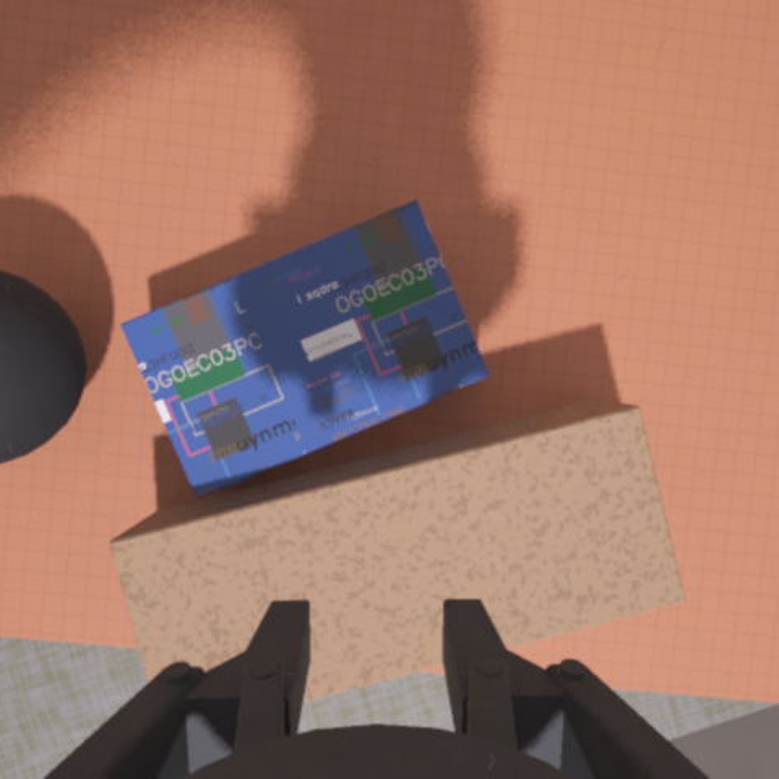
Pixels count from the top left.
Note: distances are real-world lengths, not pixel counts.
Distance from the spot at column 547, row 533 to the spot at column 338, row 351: 9 cm
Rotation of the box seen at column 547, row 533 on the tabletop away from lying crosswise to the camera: 14°
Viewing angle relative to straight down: 2°
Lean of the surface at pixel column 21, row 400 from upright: 33°
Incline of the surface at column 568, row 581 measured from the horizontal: 0°
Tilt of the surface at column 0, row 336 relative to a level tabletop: 49°
